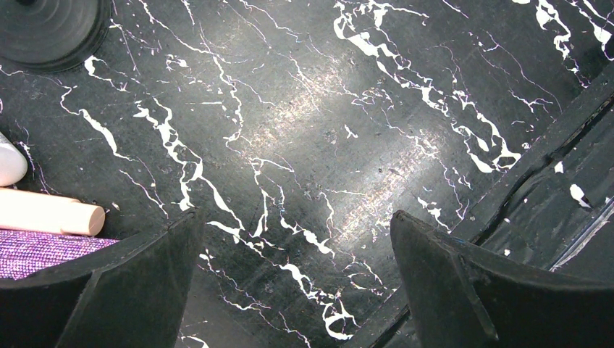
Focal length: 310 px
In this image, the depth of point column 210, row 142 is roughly 28.0 centimeters.
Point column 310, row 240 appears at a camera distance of 28.3 centimeters.
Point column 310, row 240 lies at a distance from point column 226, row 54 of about 18.4 centimeters.
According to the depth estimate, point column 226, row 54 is 28.3 centimeters from the camera.
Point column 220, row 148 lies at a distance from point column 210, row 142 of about 1.1 centimeters.
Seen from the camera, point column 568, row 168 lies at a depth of 30.1 centimeters.
